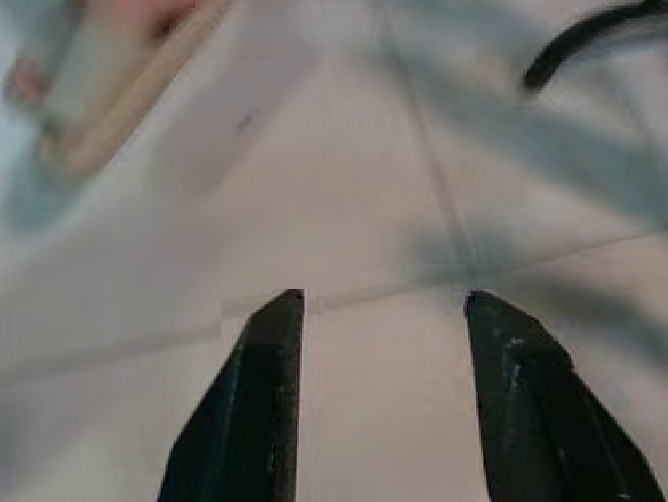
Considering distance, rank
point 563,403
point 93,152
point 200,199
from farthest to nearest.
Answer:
point 200,199 → point 93,152 → point 563,403

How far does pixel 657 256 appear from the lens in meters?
0.75

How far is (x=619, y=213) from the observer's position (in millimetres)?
767

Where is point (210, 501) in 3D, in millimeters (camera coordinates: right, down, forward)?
(-13, 26, 68)

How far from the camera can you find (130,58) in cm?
50.9

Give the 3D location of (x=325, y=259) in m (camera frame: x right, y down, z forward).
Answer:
(-0.010, 0.009, 0.693)

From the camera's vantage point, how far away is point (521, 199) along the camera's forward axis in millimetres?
751

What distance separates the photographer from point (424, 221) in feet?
2.37

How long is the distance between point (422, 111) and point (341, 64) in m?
0.12

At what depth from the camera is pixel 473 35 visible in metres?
0.81

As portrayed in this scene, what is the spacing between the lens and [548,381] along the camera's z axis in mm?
83

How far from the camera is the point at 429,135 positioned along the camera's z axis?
76.5 cm

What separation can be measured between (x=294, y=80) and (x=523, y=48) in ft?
0.97

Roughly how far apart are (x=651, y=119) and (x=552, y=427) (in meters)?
0.84

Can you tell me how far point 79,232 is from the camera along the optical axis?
26.79 inches

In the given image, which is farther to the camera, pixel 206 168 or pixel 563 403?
pixel 206 168

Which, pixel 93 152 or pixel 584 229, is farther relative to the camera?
pixel 584 229

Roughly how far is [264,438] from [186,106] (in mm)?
712

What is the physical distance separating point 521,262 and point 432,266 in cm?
10.3

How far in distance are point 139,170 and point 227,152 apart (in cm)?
9.8

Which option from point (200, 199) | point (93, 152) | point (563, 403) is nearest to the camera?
point (563, 403)

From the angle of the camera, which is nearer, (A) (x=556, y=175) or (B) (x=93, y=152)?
(B) (x=93, y=152)

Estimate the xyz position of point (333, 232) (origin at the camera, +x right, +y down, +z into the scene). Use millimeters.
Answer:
(-1, -21, 706)
